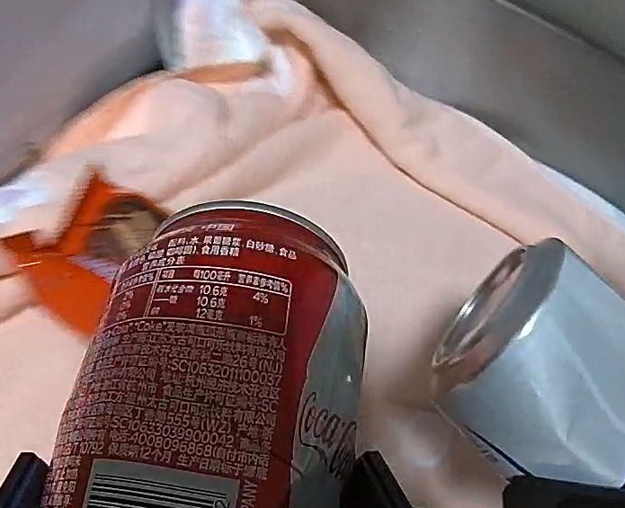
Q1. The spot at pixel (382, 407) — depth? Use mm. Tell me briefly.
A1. Close to 239 mm.

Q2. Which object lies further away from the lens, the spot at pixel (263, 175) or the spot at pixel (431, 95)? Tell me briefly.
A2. Looks like the spot at pixel (431, 95).

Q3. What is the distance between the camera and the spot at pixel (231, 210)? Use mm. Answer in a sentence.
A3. The spot at pixel (231, 210) sits about 121 mm away.

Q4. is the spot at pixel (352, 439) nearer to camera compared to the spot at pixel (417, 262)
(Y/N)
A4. Y

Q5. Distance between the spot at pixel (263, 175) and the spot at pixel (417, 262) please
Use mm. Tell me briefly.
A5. 97 mm or so.

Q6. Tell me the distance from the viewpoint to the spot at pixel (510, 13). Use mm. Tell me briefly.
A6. Roughly 325 mm.

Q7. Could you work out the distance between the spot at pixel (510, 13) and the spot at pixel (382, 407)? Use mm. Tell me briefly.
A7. Just about 262 mm.

